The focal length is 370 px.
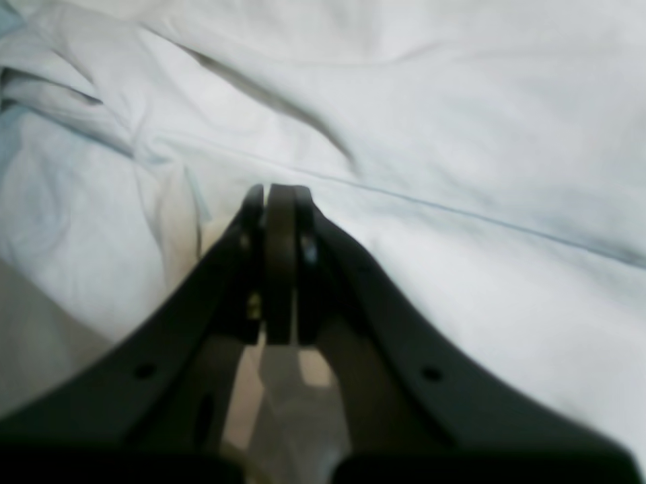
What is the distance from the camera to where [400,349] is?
0.063m

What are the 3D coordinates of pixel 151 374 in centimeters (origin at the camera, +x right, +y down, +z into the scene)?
(-2.7, 2.1, 5.5)

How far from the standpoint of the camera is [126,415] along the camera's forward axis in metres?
0.047

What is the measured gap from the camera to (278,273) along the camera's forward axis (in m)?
0.092

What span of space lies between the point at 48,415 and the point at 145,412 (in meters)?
0.012

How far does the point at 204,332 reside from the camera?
0.065 metres

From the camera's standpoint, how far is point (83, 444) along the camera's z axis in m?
0.042

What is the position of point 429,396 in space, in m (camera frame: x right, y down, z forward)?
(0.015, 0.022, 0.054)

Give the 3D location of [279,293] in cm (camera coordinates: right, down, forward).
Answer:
(-1.1, 1.3, 9.3)

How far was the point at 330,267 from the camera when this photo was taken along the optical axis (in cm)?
8.8

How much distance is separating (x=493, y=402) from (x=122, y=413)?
0.051m

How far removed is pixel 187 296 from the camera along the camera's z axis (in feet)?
0.239

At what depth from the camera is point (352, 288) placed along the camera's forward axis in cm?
7.8

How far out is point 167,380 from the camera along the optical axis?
5.3 centimetres
